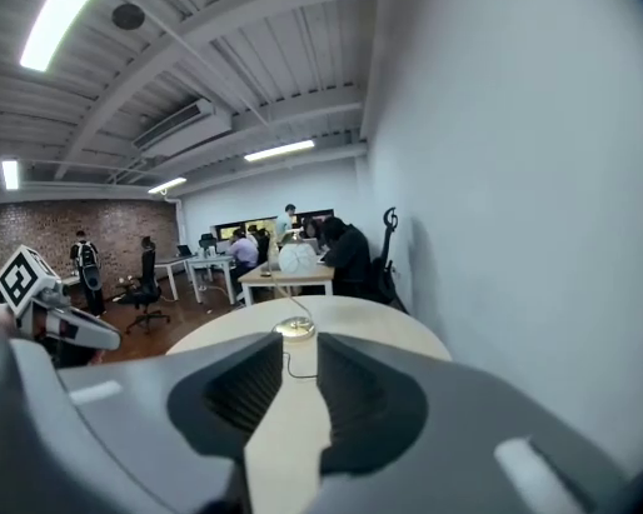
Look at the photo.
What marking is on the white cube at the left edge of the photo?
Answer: A black and white square marker pattern
The point at x=194, y=300 closer than the point at x=383, y=99?
Answer: No.
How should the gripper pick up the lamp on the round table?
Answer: Grip it gently by its thin stem or base, avoiding the round white shade and keeping clear of the cord.
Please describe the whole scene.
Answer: A gripper points at a round, pale table holding a lamp with a white globe-like shade and a shiny base. Behind it, several people are gathered around desks in a room with a brick wall, a plain light wall and a ribbed ceiling with bright lights. A person with a backpack stands on the left near an office chair.
The point at x=225, y=231 or the globe seen at x=298, y=259, farther from camera?
Answer: The point at x=225, y=231.
